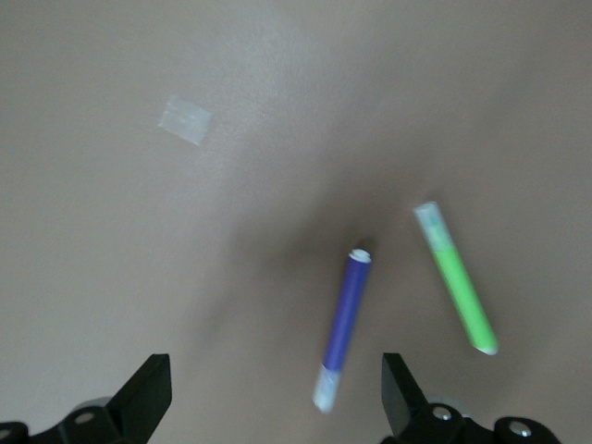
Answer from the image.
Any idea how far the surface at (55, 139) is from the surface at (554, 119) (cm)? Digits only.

34.8

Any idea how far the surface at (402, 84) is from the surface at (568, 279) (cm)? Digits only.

20.3

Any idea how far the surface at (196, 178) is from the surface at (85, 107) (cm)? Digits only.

8.5

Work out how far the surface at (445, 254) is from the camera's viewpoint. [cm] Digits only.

26.3

